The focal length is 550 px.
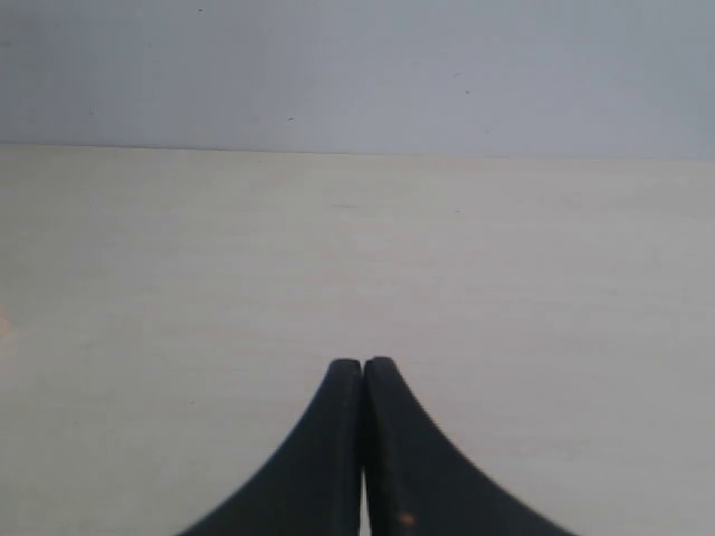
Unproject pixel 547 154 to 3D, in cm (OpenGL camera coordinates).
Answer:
(23.5, 11.3, -67.8)

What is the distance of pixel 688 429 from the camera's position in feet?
1.102

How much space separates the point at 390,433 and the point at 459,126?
0.616m

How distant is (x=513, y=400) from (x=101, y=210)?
0.431 m

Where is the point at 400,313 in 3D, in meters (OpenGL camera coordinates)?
(0.035, -0.051, -0.425)

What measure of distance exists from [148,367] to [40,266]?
0.571 feet

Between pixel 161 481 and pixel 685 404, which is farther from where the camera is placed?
pixel 685 404

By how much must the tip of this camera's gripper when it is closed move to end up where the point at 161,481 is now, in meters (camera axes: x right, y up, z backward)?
(-0.107, -0.094, -0.182)

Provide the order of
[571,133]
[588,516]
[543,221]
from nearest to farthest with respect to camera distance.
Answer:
[588,516] < [543,221] < [571,133]

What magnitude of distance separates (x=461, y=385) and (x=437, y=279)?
118mm

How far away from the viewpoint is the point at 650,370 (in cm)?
37.7

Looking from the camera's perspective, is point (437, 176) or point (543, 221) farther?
point (437, 176)

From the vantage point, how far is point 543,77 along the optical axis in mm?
626

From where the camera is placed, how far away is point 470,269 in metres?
0.475

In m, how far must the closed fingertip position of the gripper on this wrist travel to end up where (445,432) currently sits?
0.232

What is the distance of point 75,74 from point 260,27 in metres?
0.234

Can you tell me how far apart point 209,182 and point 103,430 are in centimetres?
33.7

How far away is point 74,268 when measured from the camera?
0.469 metres

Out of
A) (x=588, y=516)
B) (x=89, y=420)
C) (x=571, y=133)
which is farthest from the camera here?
(x=571, y=133)

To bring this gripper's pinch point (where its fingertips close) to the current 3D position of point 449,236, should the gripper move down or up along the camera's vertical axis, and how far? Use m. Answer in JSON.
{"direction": "up", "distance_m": 0.044}

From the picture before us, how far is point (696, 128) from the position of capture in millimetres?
648

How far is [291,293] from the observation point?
0.445 meters

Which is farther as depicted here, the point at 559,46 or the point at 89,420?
the point at 559,46

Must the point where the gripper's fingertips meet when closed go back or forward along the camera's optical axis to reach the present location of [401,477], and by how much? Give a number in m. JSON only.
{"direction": "back", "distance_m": 0.047}

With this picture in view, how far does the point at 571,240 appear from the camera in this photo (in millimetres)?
518

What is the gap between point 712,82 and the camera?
61.8 cm

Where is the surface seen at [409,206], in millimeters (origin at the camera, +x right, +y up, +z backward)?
(56, 43, -575)
